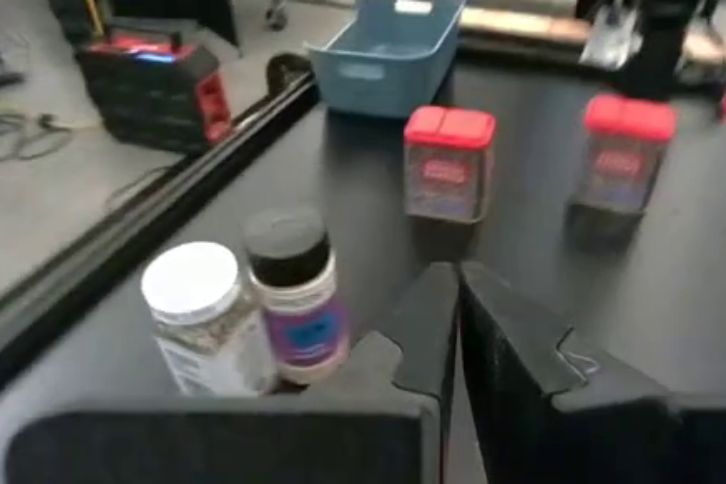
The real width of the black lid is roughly 4.1 centimetres.
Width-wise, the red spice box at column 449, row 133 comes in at 6.6 centimetres.
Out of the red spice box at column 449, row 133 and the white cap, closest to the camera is the white cap.
